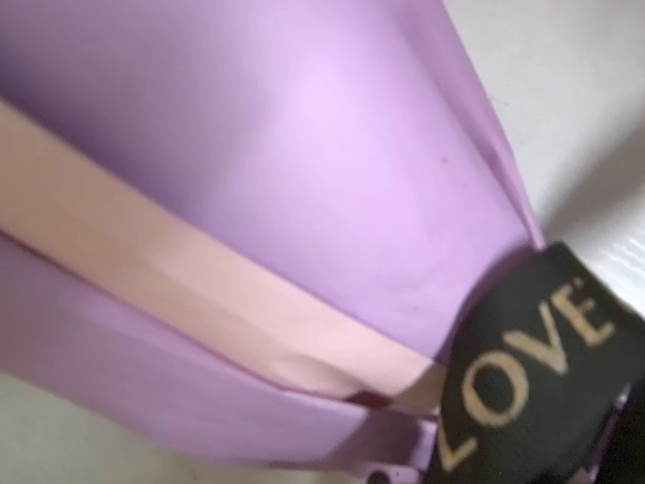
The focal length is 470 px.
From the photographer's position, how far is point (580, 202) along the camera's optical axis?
15.7 cm

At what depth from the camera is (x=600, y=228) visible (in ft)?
0.51

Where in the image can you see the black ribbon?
(525, 385)

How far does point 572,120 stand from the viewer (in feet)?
0.53

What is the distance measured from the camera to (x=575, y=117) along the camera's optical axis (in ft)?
0.54

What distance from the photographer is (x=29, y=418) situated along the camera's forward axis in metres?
0.15

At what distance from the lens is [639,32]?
0.552ft

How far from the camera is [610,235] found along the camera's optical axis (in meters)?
0.15

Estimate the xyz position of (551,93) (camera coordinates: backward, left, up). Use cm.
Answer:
(-16.5, -8.8, 5.4)

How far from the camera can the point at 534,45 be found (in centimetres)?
16.9

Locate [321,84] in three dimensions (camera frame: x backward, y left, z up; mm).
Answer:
(-67, 0, 21)
